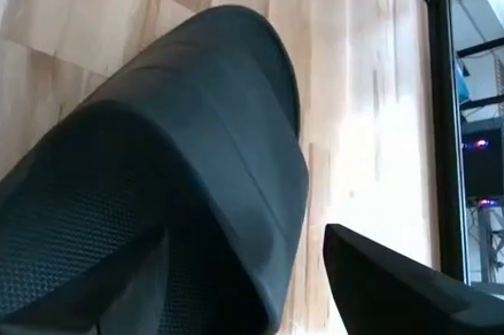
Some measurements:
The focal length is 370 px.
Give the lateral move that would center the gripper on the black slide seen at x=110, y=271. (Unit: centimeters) It's 3.2 cm to the left.
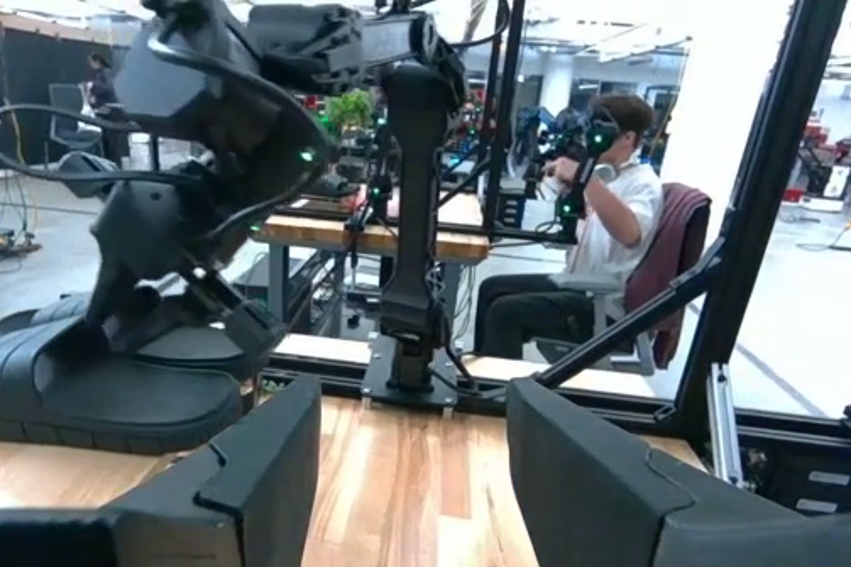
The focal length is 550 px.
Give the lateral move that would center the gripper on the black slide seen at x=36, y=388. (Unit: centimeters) It's 23.7 cm to the left.
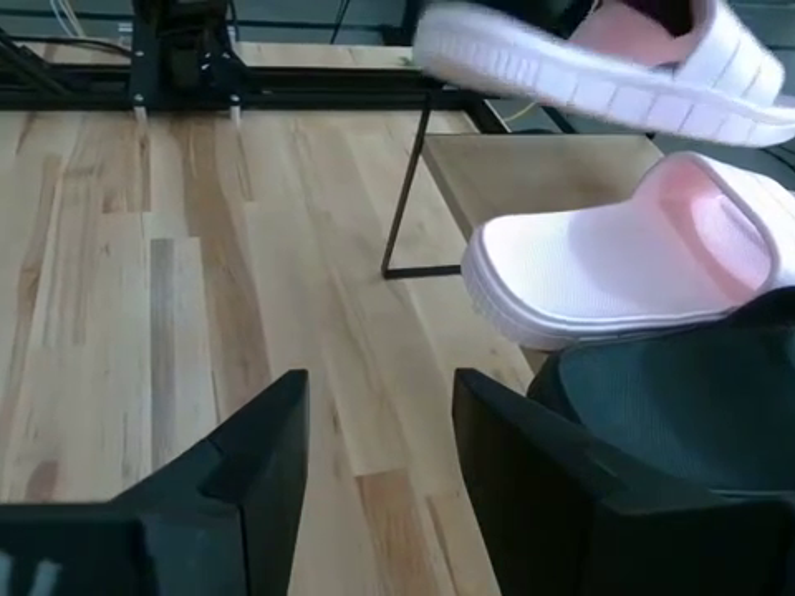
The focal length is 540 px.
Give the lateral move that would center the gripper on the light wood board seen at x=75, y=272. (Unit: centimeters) It's 23.2 cm to the left.
